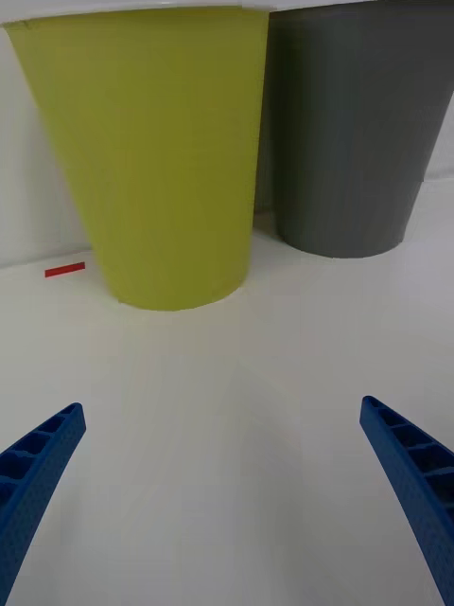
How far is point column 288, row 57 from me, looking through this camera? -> Approx. 331 mm
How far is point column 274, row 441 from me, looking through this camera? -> Approx. 229 mm
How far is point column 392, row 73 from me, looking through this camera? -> Approx. 301 mm
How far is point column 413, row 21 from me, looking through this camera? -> Approx. 277 mm
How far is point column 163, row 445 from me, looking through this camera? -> Approx. 231 mm
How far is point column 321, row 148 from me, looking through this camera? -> Approx. 358 mm
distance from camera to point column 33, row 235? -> Approx. 446 mm
